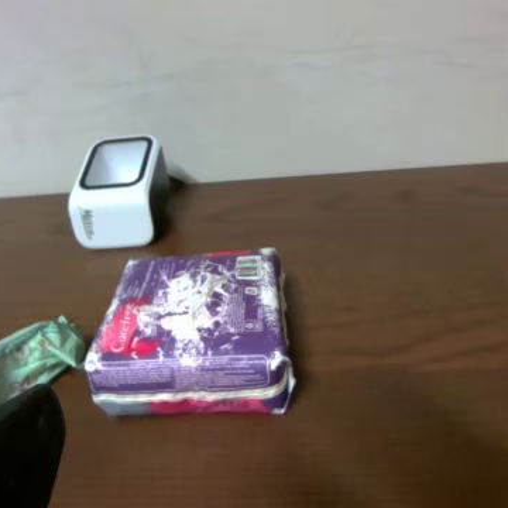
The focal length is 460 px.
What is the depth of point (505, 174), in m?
0.558
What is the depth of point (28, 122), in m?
0.586
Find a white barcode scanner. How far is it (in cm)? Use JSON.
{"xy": [122, 189], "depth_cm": 46.9}
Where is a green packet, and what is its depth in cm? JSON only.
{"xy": [24, 360], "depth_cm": 33.3}
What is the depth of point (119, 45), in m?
0.529
